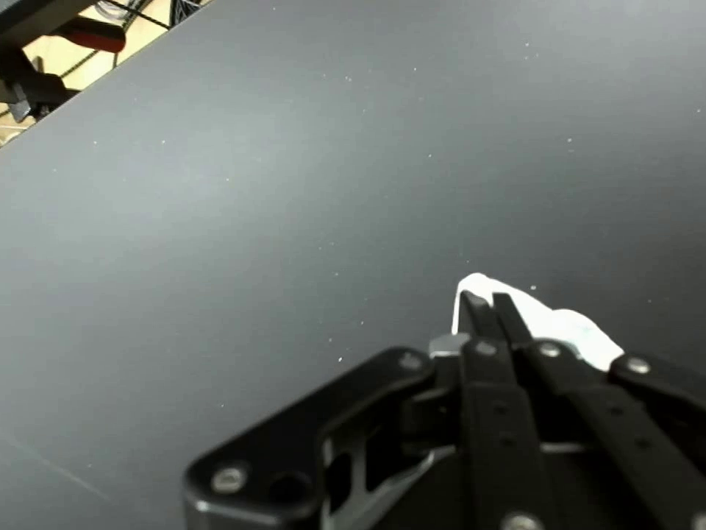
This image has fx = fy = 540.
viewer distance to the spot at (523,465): 3.1 inches
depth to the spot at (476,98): 10.5 inches
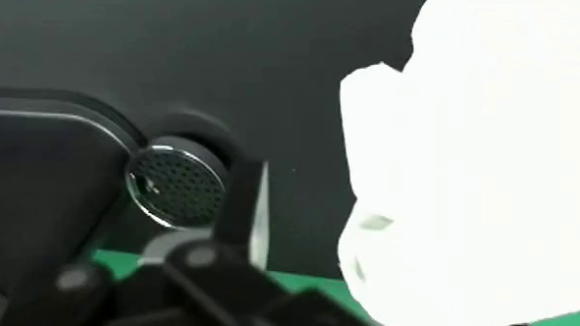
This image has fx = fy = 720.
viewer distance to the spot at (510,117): 12.8 inches
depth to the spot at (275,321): 3.7 inches
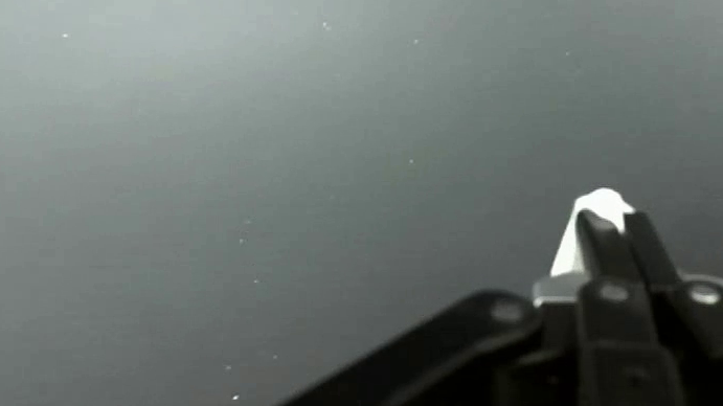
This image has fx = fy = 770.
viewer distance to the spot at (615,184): 9.9 inches
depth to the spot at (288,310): 12.6 inches
